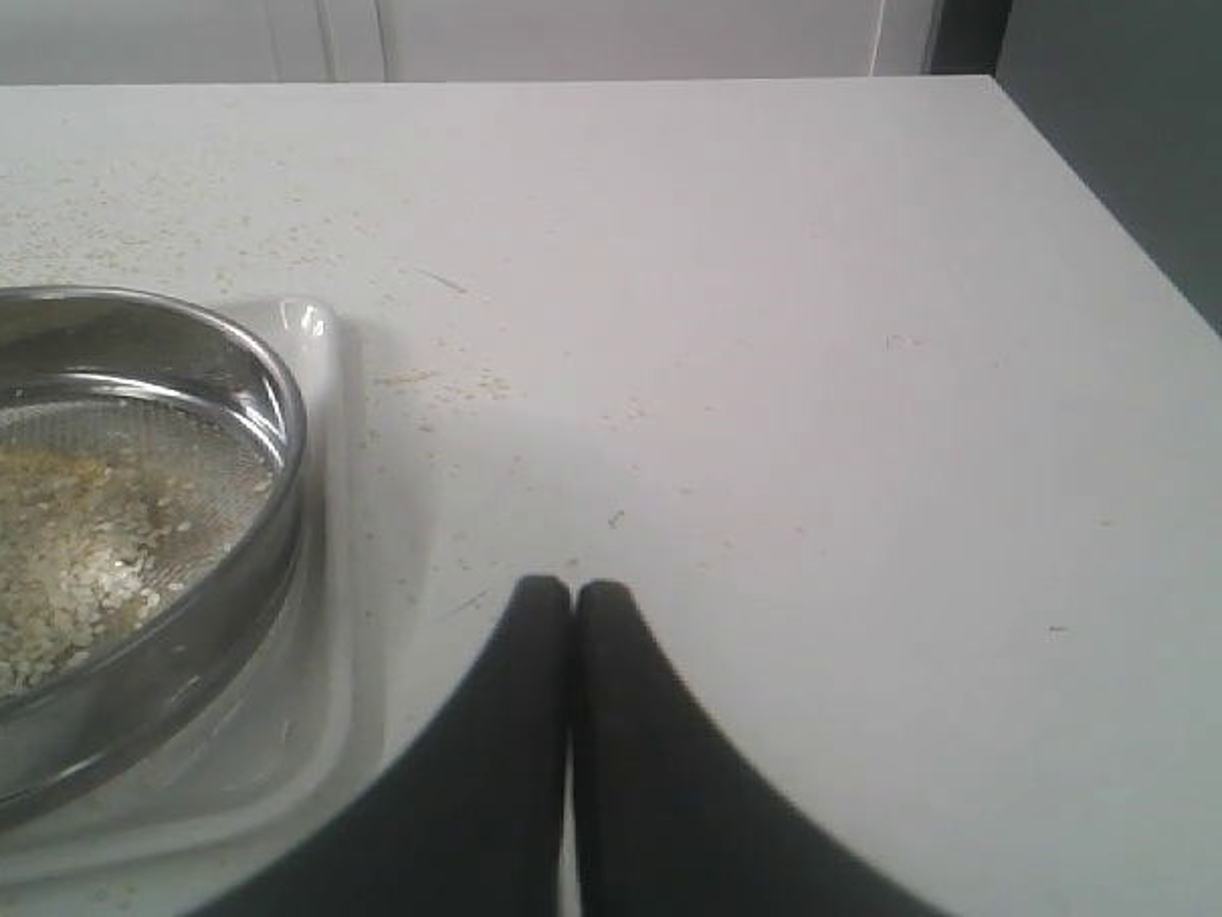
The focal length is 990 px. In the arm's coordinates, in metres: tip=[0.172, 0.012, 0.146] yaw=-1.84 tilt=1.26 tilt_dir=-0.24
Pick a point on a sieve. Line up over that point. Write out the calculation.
Sieve: at (102, 534)
Going straight down, the gripper lands: below the picture
Offset right in the picture ≈ -0.172 m
Offset up in the picture ≈ 0.170 m
Picture right, in the arm's axes = (cos(yaw), sin(yaw)) = (cos(-1.84), sin(-1.84)) = (-0.266, -0.964)
Picture up, in the arm's axes = (-sin(yaw), cos(yaw)) = (0.964, -0.266)
Move = offset right × picture right + offset up × picture up = -0.172 × (-0.266, -0.964) + 0.170 × (0.964, -0.266) = (0.210, 0.121) m
Target = tip + move = (0.172, 0.012) + (0.210, 0.121) = (0.382, 0.133) m
Length of the move = √(0.210² + 0.121²) = 0.242 m
Lined up before the move (within 0.02 m)? 0.242 ≥ 0.02, so no
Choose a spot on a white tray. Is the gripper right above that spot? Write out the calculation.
White tray: at (324, 556)
Going straight down, the gripper lands: below the picture
Offset right in the picture ≈ -0.094 m
Offset up in the picture ≈ 0.161 m
Picture right, in the arm's axes = (cos(yaw), sin(yaw)) = (cos(-1.84), sin(-1.84)) = (-0.266, -0.964)
Picture up, in the arm's axes = (-sin(yaw), cos(yaw)) = (0.964, -0.266)
Move = offset right × picture right + offset up × picture up = -0.094 × (-0.266, -0.964) + 0.161 × (0.964, -0.266) = (0.180, 0.048) m
Target = tip + move = (0.172, 0.012) + (0.180, 0.048) = (0.352, 0.060) m
Length of the move = √(0.180² + 0.048²) = 0.186 m
Lined up (within 0.02 m)? 0.186 ≥ 0.02, so no
